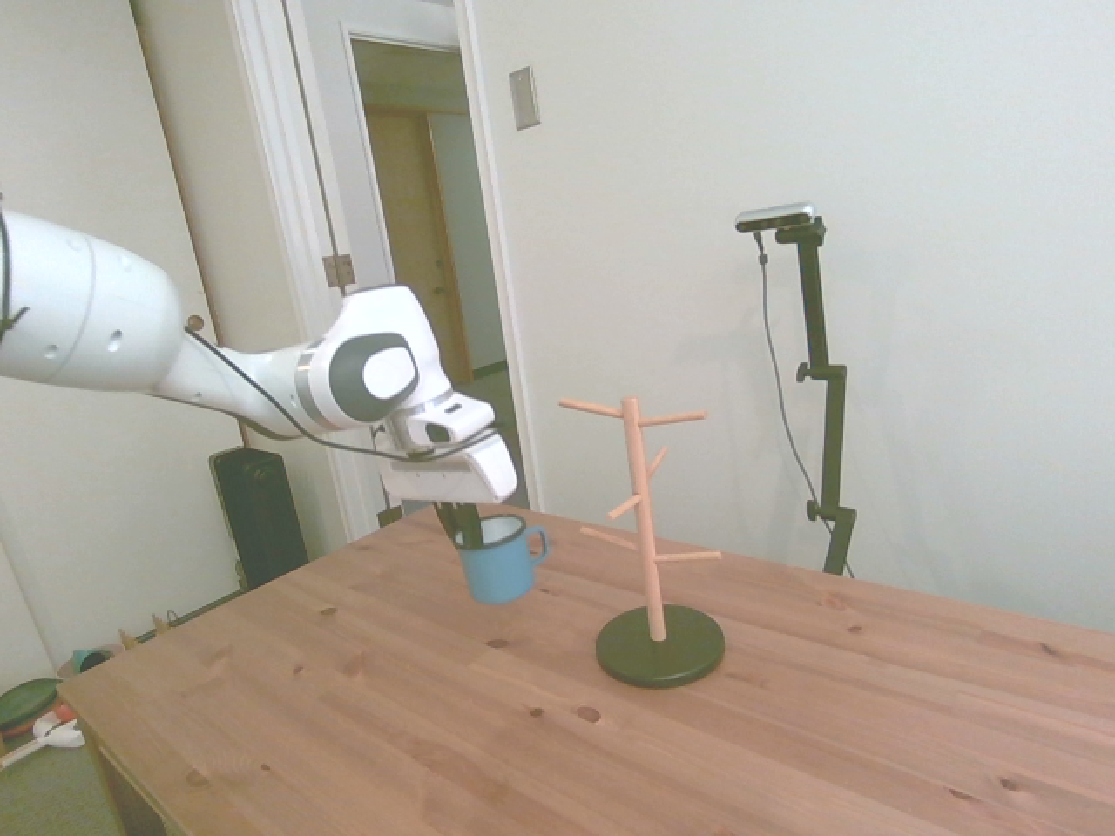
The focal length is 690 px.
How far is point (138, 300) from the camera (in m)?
0.48
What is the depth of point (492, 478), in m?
0.73
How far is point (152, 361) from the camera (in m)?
0.50
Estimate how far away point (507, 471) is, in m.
0.75
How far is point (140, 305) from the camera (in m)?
0.48
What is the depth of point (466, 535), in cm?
81.8
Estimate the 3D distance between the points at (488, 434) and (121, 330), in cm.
36.7
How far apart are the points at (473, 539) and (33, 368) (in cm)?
47.7
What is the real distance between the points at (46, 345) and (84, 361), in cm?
2.4
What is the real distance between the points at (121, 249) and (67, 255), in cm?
4.5
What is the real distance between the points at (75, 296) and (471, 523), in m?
0.47
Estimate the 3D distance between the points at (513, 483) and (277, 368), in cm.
26.9
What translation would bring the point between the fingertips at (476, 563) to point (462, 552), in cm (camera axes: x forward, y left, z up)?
-1.0, 1.6, 1.5
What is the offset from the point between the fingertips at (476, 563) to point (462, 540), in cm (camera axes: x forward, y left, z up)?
-2.1, 1.4, 3.1
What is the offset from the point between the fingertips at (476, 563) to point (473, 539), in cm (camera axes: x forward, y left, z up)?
-2.4, 0.1, 3.4
